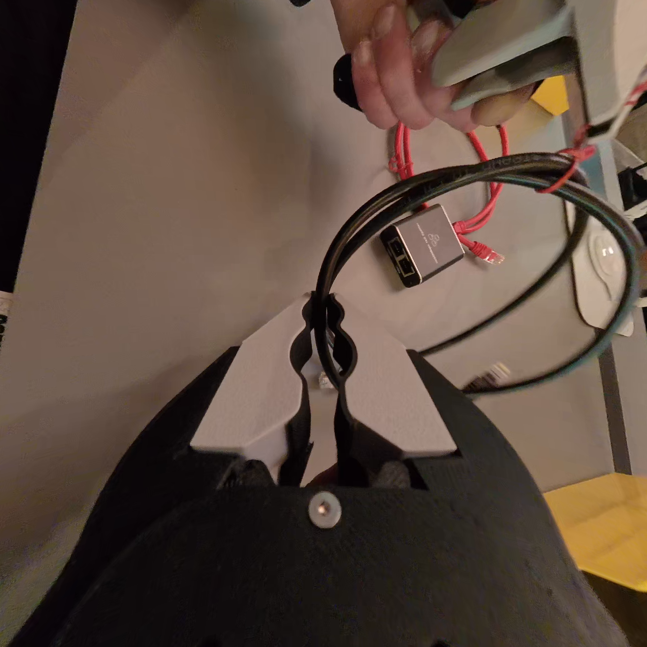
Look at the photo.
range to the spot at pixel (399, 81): 14.4 centimetres.
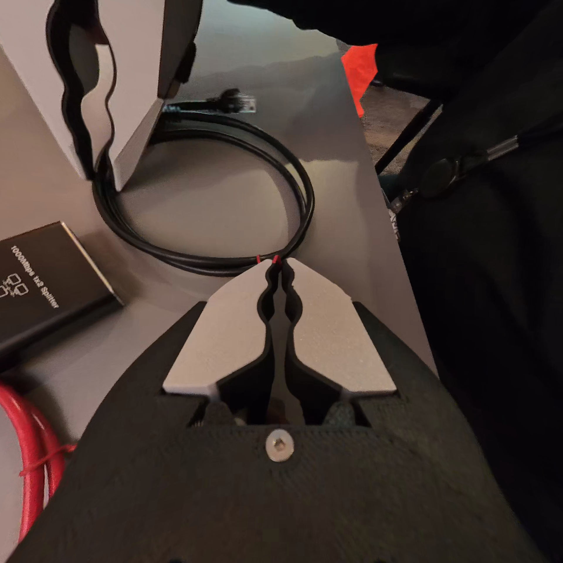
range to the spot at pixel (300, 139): 22.1 centimetres.
